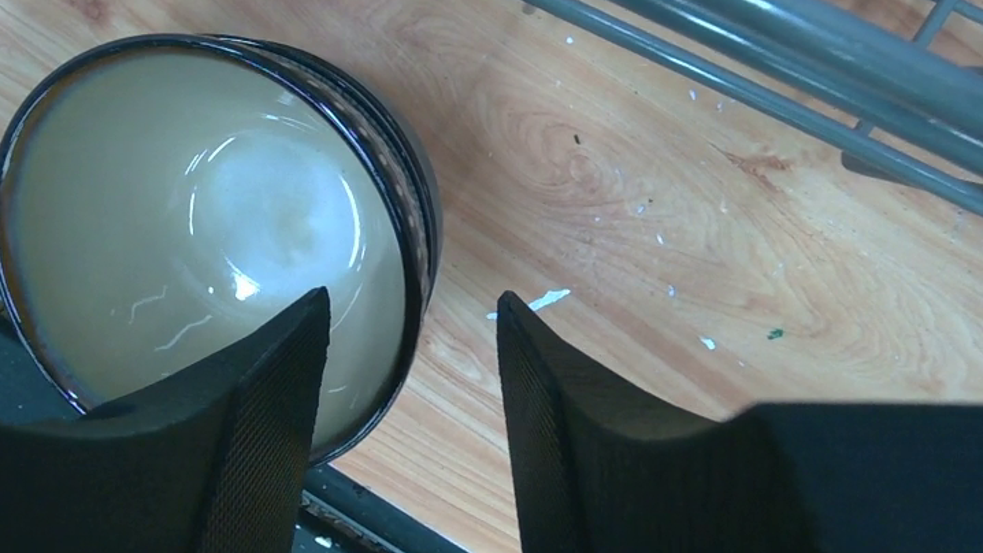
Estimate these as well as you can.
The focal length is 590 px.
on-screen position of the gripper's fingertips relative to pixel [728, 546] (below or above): Above.
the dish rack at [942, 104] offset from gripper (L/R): Right 6.4 centimetres.
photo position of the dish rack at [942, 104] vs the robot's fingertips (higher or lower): Higher.
